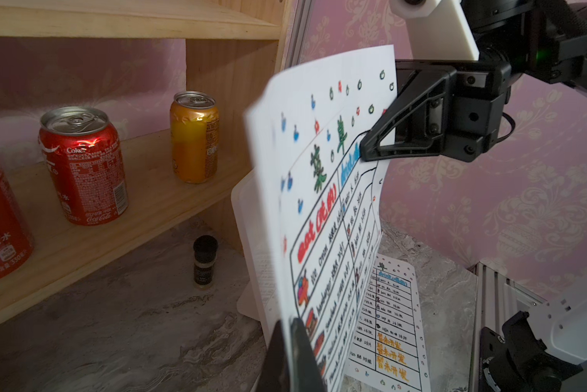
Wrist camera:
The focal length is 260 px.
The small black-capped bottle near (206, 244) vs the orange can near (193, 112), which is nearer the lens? The orange can
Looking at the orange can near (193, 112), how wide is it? 6.2 cm
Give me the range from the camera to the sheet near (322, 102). 12.7 cm
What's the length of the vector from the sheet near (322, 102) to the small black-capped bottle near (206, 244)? 39.0 cm
